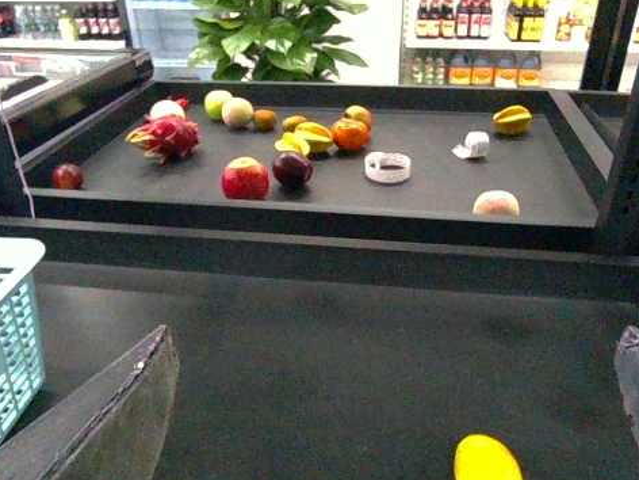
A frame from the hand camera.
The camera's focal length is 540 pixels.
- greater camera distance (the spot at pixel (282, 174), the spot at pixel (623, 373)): the spot at pixel (282, 174)
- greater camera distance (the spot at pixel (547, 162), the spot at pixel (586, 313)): the spot at pixel (547, 162)
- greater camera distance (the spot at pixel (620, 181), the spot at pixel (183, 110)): the spot at pixel (183, 110)
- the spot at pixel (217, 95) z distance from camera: 151.8 centimetres
